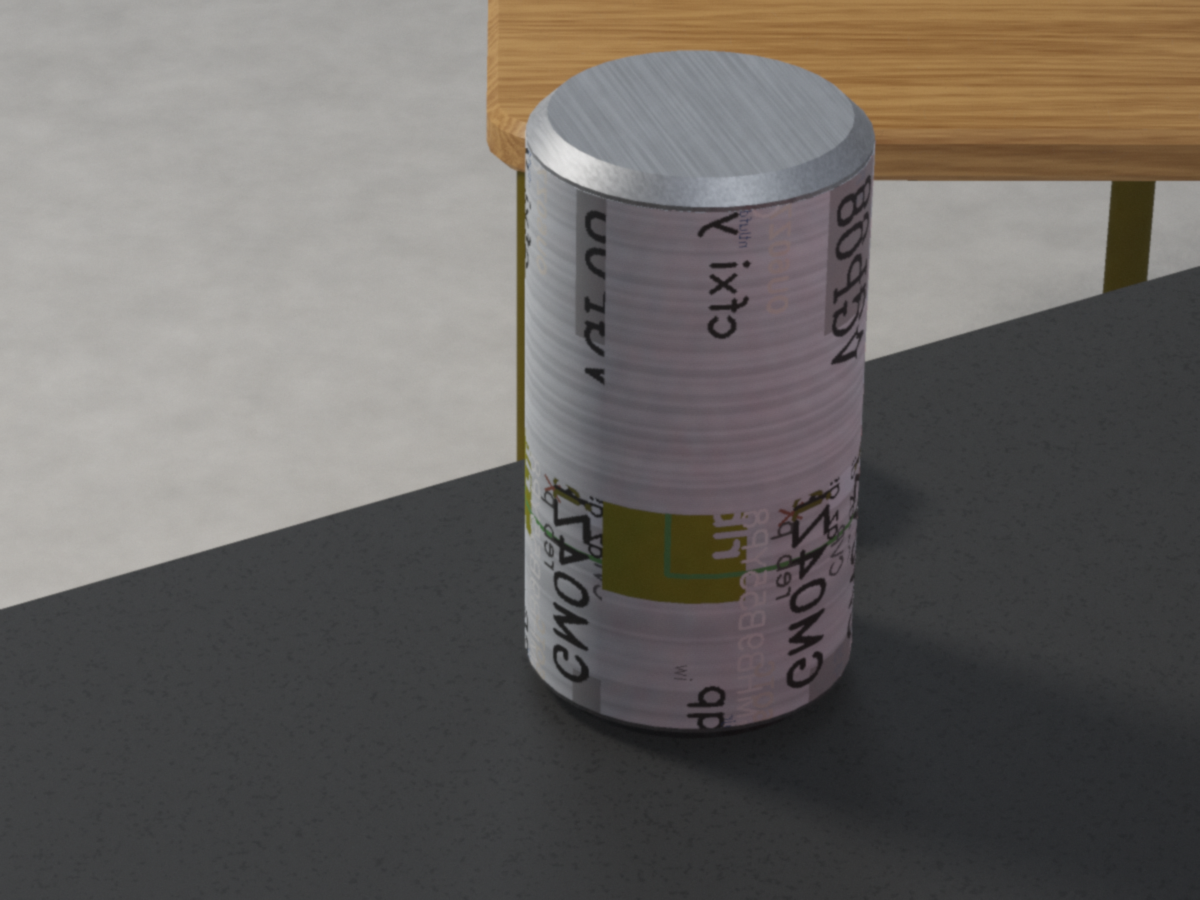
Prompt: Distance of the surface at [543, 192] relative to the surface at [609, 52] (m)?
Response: In the real scene, the surface at [609, 52] and the surface at [543, 192] are separated by 1.4m, point to point.

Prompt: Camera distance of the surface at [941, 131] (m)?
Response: The distance from the camera to the surface at [941, 131] is 2.1m.

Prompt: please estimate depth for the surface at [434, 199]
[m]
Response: In camera coordinates, the surface at [434, 199] has a depth of 3.0m.

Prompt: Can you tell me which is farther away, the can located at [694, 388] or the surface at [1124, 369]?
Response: Of the two, the can located at [694, 388] and the surface at [1124, 369], the farther is the surface at [1124, 369].

